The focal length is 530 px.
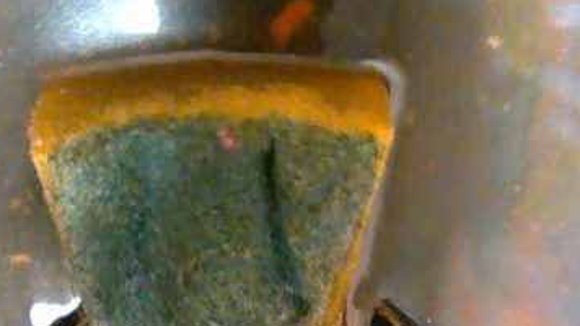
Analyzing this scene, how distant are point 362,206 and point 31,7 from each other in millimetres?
60

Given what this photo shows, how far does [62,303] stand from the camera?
0.331 feet

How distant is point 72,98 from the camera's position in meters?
0.076

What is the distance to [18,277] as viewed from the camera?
9.8 centimetres

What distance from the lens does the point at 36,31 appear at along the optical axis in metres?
0.082

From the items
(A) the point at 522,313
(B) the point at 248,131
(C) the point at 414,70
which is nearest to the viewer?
(B) the point at 248,131

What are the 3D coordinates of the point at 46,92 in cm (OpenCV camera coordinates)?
(-3.9, -1.1, 8.2)

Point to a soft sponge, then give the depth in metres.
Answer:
(209, 215), 0.072 metres

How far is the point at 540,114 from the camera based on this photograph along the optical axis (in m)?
0.096

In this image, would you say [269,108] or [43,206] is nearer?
[269,108]

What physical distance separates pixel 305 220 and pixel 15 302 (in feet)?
0.212

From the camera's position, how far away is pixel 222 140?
70 millimetres

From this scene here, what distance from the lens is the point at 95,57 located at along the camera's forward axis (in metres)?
0.084

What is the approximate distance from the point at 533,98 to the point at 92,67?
7.6 cm

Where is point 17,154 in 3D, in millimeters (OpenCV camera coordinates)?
(-48, -2, 89)

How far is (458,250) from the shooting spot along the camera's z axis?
105 mm

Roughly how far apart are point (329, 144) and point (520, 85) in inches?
1.67
